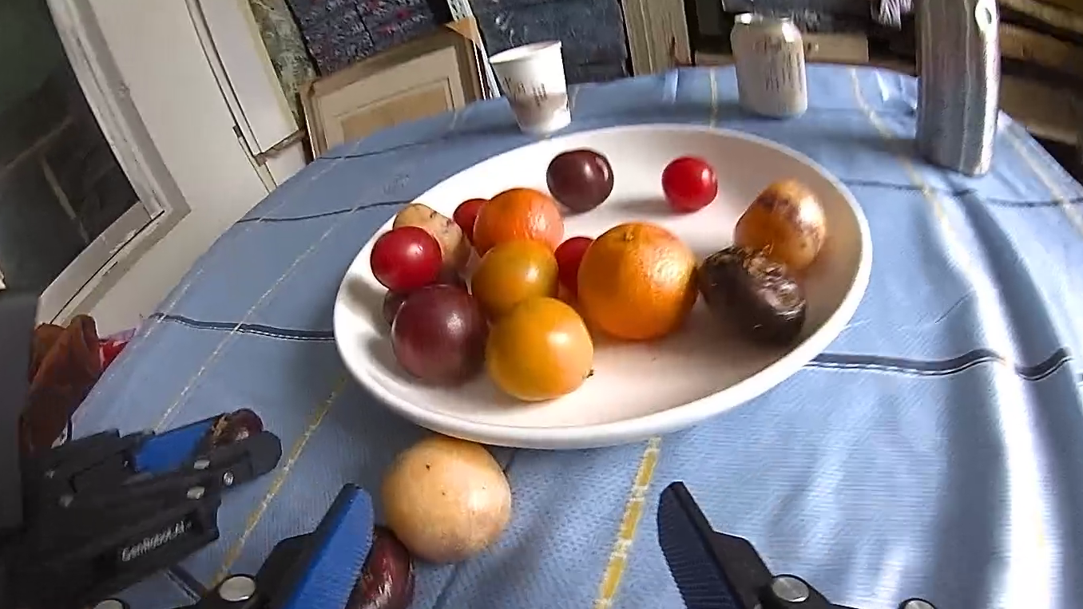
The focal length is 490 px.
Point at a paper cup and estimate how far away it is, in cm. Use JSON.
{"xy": [533, 81], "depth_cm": 40.9}
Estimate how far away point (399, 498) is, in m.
0.149
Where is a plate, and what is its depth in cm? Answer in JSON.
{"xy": [671, 383], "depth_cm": 17.4}
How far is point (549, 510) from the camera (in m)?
0.162
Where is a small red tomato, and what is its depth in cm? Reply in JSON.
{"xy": [688, 181], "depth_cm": 24.2}
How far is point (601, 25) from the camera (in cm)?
104.8
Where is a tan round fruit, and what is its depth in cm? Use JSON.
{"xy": [444, 491], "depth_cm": 14.6}
